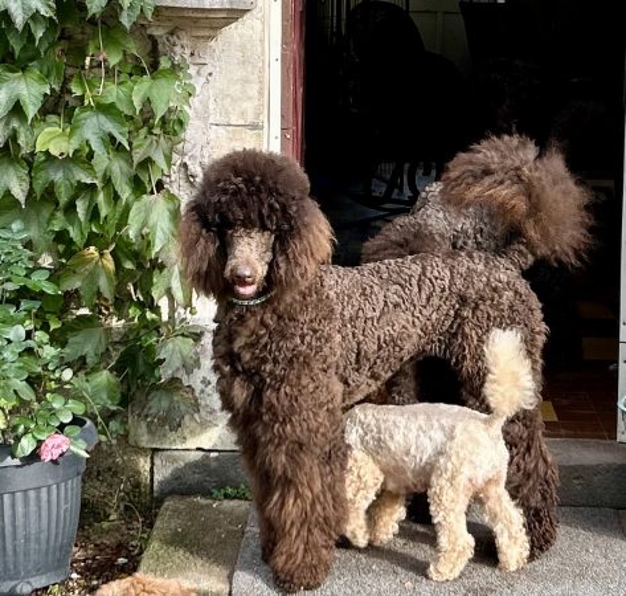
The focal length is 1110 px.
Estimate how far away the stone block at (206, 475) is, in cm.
446.9
